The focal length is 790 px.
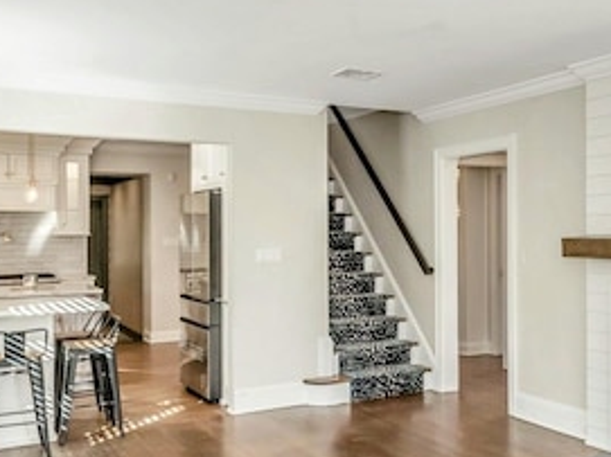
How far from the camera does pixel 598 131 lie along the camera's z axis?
4740 millimetres

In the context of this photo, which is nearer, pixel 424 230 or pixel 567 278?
pixel 567 278

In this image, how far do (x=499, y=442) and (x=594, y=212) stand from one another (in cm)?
163

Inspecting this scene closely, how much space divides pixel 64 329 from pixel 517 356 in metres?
4.89

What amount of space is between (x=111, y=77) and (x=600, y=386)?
3865mm

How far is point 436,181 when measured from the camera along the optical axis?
6759 mm

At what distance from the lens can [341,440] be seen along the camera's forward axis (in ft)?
17.5

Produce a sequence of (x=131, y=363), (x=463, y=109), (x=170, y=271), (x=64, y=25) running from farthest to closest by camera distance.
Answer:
(x=170, y=271)
(x=131, y=363)
(x=463, y=109)
(x=64, y=25)

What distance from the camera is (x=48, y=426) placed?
5.42 metres

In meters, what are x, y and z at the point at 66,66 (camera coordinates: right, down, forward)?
(-1.46, -1.02, 5.42)

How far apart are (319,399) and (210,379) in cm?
91

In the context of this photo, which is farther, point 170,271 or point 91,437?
point 170,271

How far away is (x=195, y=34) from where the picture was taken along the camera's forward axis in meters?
4.46

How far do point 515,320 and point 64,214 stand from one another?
5347mm

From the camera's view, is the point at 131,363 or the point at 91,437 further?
the point at 131,363

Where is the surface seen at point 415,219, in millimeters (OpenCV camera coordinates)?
(1009, -81, 7107)

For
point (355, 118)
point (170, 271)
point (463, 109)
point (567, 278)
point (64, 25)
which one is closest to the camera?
point (64, 25)

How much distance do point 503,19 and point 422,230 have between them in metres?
3.30

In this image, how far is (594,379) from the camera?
483 centimetres

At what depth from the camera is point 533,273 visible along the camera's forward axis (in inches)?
220

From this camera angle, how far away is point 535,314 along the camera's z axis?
18.2 ft

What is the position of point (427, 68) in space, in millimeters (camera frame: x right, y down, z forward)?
(793, -1039, 5073)

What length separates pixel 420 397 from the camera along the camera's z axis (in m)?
6.59
